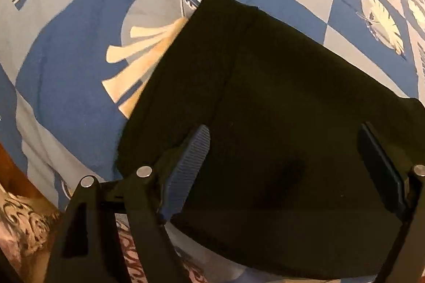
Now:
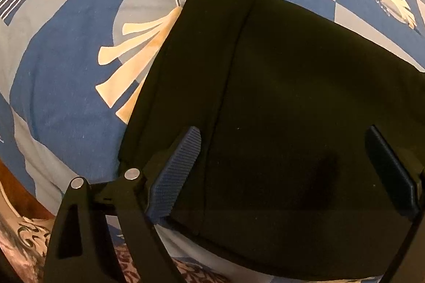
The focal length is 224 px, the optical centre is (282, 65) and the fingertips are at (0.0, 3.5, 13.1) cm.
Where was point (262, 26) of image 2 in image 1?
[256, 44]
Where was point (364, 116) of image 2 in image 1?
[348, 129]
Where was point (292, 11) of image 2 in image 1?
[285, 31]
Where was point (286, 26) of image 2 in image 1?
[278, 46]
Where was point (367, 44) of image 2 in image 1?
[351, 68]
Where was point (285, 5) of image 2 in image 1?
[280, 25]
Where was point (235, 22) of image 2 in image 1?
[233, 38]
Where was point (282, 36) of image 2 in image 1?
[273, 54]
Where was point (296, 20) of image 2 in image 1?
[288, 41]
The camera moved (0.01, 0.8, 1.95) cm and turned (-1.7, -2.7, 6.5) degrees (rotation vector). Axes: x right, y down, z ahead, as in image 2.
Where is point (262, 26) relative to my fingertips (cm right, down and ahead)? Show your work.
Same point in image 1: (256, 44)
Lens distortion: small
Without the rotation = (256, 44) rotated by (1.7, 2.7, -6.5) degrees = (264, 40)
Parallax in y = 40 − 26 = 14 px
Pixels from centre = 40 − 65 = -25 px
Depth = (focal length × move down − pixels from centre × move ahead) / parallax = (224 × 0.8 − (-25) × 1.95) / 14 = (179.2 − (-48.75)) / 14 = 227.95 / 14 = 16.3 cm
Right of the camera = (x − centre x) × depth / focal length = (262 − 282) × 16.3 / 224 = -1.5 cm
Down from the camera = (y − centre y) × depth / focal length = (26 − 65) × 16.3 / 224 = -2.8 cm
Offset = (right, down, depth) − fingertips = (-1.5, -2.8, 16.3) − (0.0, 3.5, 13.1) = (-1.5, -6.3, 3.2) cm
Between the fingers? no
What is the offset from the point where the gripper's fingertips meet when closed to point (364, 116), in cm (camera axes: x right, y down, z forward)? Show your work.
Same point in image 1: (348, 129)
Lens distortion: small
Without the rotation = (348, 129) rotated by (1.7, 2.7, -6.5) degrees = (366, 114)
Parallax in x = 366 − 364 = 2 px, too small to triangulate
Depth by eye ≈ 16.8 cm
Right of the camera ≈ 6.6 cm
Down from the camera ≈ 4.0 cm
Offset = (right, down, depth) − fingertips = (6.6, 4.0, 16.8) − (0.0, 3.5, 13.1) = (6.6, 0.5, 3.7) cm
Between the fingers? no
